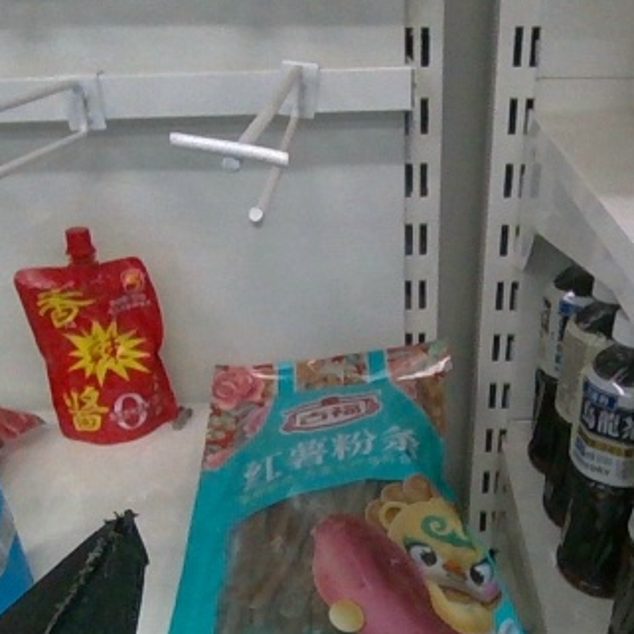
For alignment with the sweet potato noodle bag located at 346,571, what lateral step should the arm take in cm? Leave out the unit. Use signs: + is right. -3.3
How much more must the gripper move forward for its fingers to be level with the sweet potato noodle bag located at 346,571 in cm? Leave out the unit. 25.1
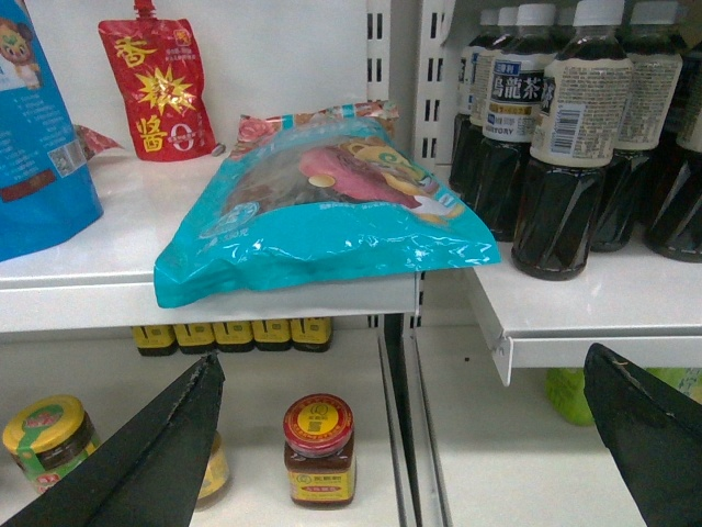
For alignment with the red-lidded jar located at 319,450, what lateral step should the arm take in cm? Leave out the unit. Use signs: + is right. -4.6
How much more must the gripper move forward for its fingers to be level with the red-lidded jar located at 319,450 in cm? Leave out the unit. 19.9
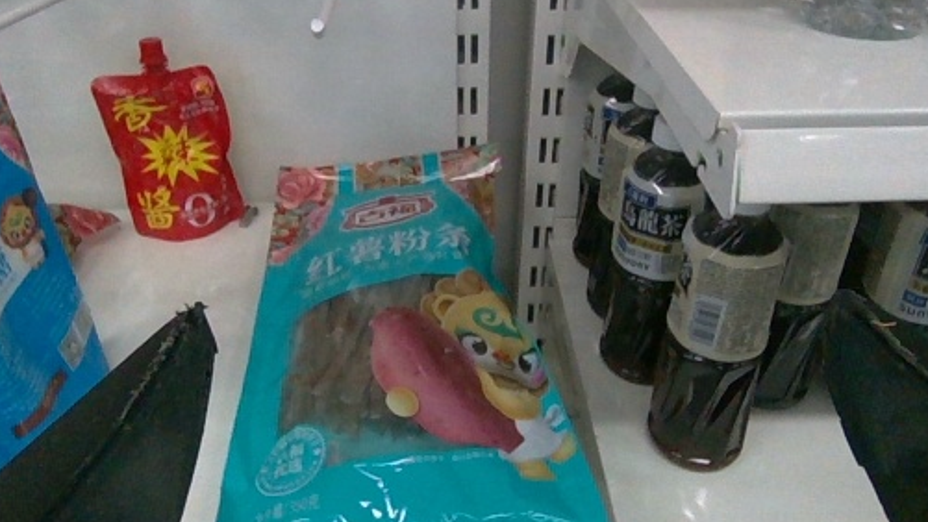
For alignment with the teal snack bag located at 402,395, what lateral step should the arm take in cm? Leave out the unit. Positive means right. -3.2
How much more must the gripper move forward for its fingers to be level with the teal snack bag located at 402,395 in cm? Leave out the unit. 22.6
